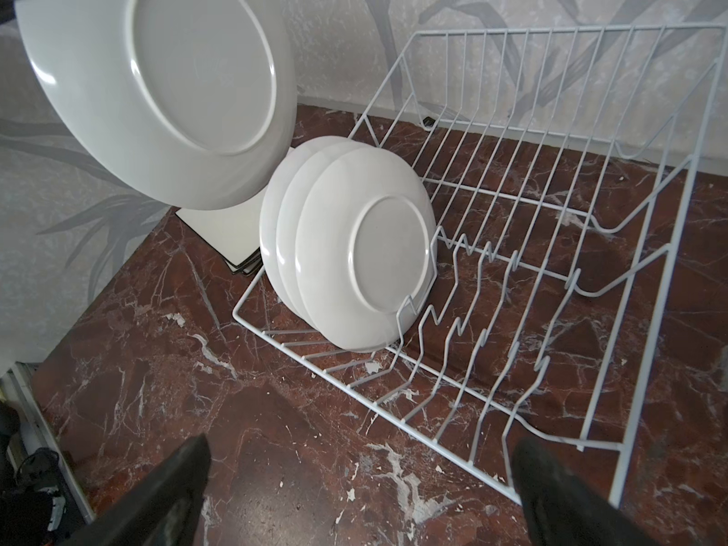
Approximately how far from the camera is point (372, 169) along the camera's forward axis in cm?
29.5

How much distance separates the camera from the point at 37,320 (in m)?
0.569

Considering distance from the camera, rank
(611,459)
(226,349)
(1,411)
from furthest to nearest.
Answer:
(1,411) → (226,349) → (611,459)

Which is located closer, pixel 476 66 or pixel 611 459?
pixel 611 459

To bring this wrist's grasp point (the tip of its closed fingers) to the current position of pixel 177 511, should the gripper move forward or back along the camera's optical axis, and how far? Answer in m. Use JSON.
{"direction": "back", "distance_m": 0.017}

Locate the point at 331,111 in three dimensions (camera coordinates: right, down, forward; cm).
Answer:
(-6.7, -30.7, 62.4)

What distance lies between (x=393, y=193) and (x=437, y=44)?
11.63 inches

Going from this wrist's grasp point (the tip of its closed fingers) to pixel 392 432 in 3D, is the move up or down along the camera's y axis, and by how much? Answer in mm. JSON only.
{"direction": "down", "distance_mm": 112}

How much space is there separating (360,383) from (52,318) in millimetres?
648

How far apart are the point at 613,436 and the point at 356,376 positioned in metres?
0.253

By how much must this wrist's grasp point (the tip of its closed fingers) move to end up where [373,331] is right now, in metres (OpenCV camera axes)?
(0.013, 0.004, 0.217)

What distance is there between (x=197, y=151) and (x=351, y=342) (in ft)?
0.667

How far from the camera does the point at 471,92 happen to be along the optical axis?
1.582 ft

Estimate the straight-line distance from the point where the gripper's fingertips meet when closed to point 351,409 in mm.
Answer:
281

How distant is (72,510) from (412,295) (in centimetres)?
51.8

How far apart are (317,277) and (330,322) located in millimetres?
43

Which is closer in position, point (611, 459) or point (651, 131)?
point (611, 459)

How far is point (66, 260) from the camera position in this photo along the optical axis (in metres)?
0.574

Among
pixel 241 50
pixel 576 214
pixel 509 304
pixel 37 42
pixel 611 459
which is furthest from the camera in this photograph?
pixel 576 214

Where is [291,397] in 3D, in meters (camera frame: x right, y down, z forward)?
(-0.092, 0.147, 0.382)

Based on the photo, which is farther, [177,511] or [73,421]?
[73,421]

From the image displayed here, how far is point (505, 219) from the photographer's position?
0.405 meters

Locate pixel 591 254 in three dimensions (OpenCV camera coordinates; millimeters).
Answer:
(260, -20, 358)

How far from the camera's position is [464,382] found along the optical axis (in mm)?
311

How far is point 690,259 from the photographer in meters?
0.328

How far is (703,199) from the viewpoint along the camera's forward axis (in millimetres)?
351

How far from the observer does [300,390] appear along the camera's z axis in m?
0.383
